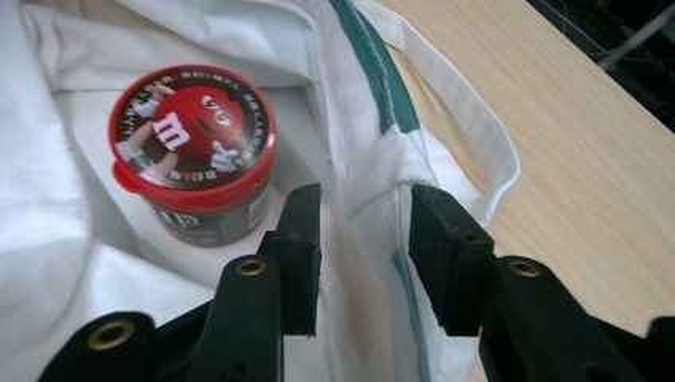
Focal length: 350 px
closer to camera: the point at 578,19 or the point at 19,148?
point at 19,148
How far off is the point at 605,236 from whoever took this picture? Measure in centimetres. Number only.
26.7
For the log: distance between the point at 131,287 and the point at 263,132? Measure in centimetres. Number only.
8.9
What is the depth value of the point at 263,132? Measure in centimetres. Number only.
14.6
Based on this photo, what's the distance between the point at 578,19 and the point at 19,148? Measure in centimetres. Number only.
201.0
